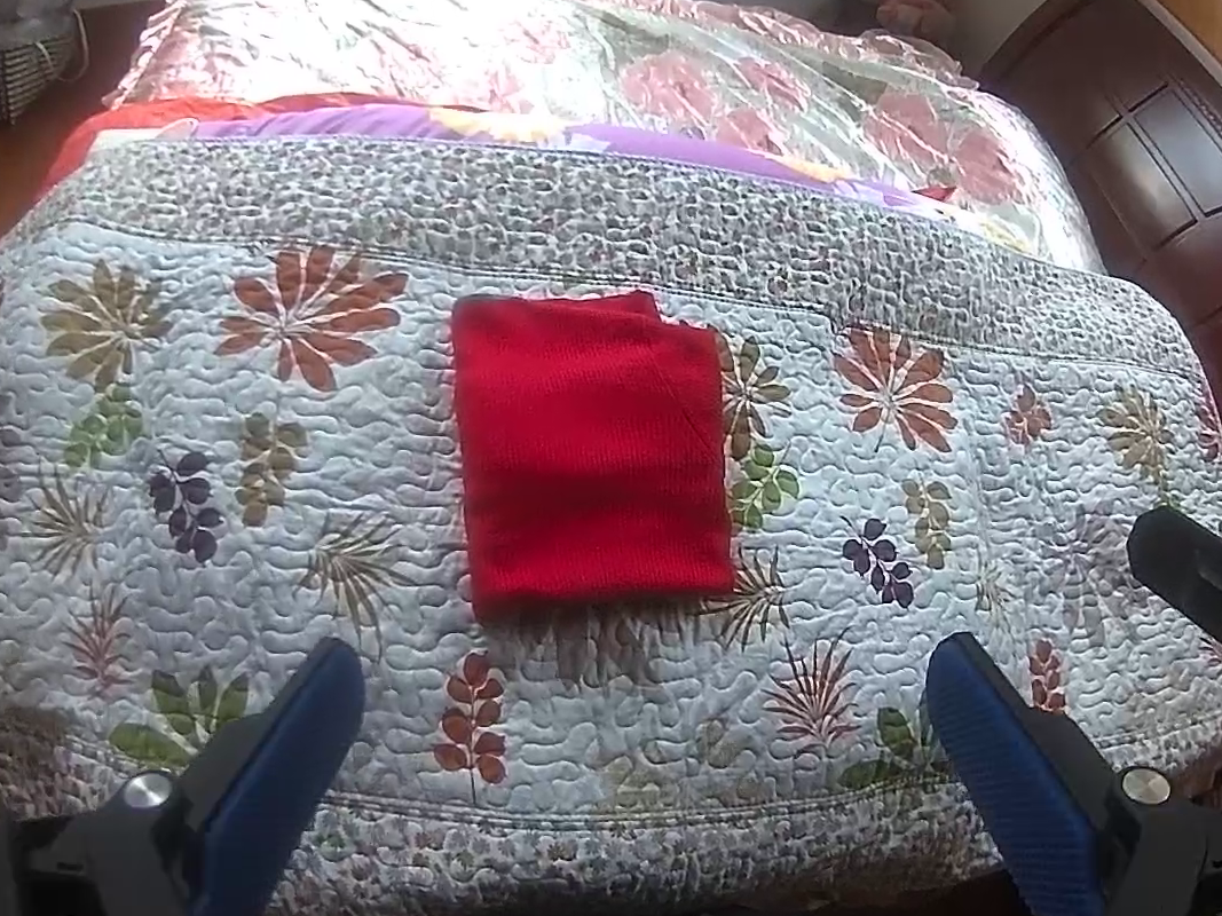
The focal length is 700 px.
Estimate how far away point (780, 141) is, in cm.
124.7
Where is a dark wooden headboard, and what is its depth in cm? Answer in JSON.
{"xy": [1201, 215], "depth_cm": 108.0}
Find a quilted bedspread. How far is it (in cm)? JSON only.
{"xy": [183, 452], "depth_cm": 48.9}
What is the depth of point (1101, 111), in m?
1.303
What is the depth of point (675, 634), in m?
0.549
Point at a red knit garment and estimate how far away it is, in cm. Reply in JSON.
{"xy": [590, 407], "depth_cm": 58.9}
